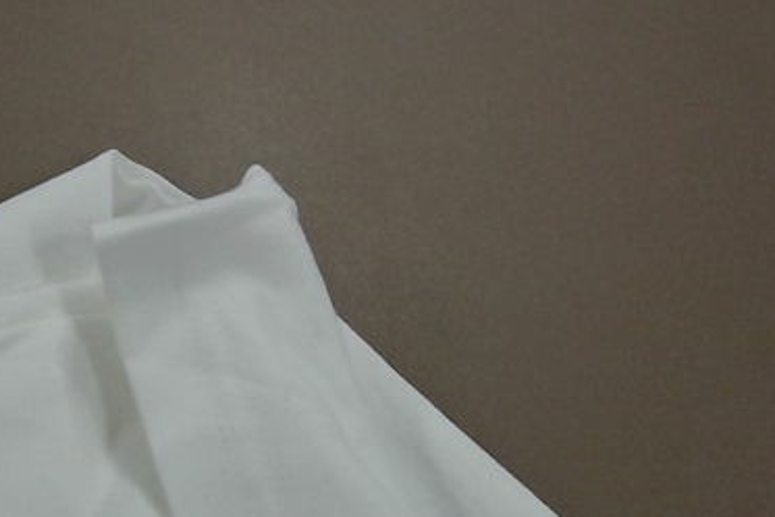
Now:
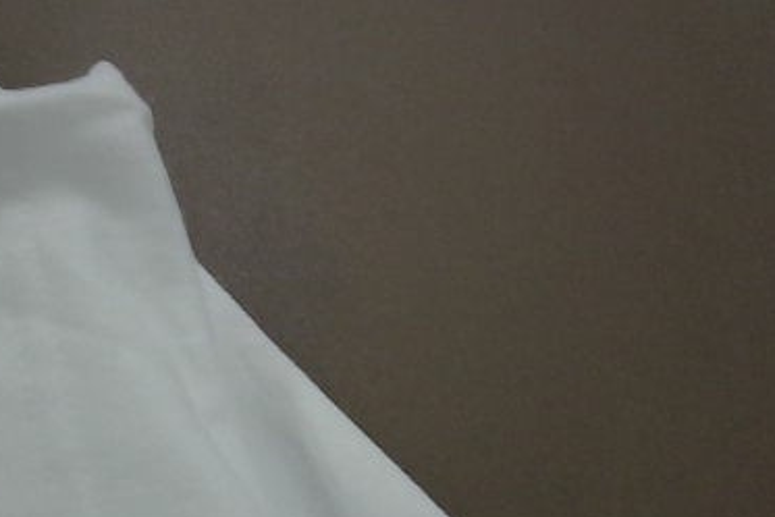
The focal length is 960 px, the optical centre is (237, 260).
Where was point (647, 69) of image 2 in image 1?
[711, 106]
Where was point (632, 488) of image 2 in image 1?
[709, 480]
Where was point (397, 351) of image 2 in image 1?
[503, 375]
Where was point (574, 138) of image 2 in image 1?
[647, 176]
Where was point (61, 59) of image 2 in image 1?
[207, 147]
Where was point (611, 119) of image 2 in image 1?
[680, 156]
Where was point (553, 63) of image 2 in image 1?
[625, 109]
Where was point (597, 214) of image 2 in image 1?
[670, 244]
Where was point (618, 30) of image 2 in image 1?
[683, 71]
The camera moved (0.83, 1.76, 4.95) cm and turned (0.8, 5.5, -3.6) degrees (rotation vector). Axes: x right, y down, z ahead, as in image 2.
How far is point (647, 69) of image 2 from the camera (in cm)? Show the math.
Match in image 1: (711, 106)
Lens distortion: small
Without the rotation = (711, 106) rotated by (-0.8, -5.5, 3.6) degrees = (608, 152)
Parallax in y = 152 − 69 = 83 px
Pixels from centre = 152 − 260 = -108 px
Depth = (focal length × move down − pixels from centre × move ahead) ÷ parallax = (960 × 1.76 − (-108) × 4.95) ÷ 83 = (1689.6 − (-534.6)) ÷ 83 = 2224.2 ÷ 83 = 26.8 cm
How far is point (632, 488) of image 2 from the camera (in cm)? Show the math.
Match in image 1: (709, 480)
Lens distortion: small
Without the rotation = (709, 480) rotated by (-0.8, -5.5, 3.6) degrees = (586, 510)
Parallax in x = 586 − 632 = -46 px
Pixels from centre = 586 − 237 = 349 px
Depth = (focal length × move right − pixels from centre × move ahead) ÷ parallax = (960 × 0.83 − 349 × 4.95) ÷ (-46) = (796.8 − 1727.55) ÷ (-46) = -930.75 ÷ (-46) = 20.2 cm
